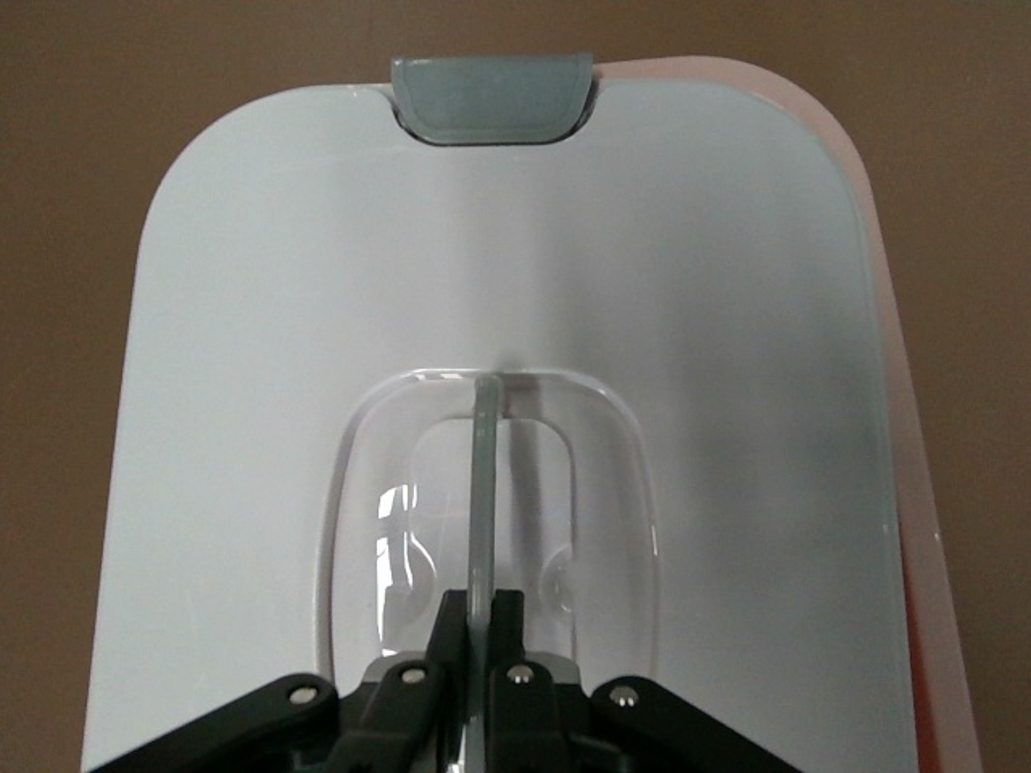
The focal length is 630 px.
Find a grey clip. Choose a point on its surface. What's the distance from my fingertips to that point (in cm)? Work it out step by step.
Where the fingertips would meet: at (481, 629), depth ≈ 16.4 cm
Grey clip: at (492, 100), depth ≈ 20.1 cm
Ahead = object depth - fingertip depth = 20.1 - 16.4 = 3.7 cm
Right of the fingertips ≈ 0.1 cm
Down from the fingertips ≈ -15.7 cm
Total distance = sqrt(ahead^2 + right^2 + down^2) = sqrt(3.7^2 + 0.1^2 + (-15.7)^2) = 16.1 cm
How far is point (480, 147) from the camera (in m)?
0.21
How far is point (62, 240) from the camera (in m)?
0.36
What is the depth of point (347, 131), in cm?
21.1
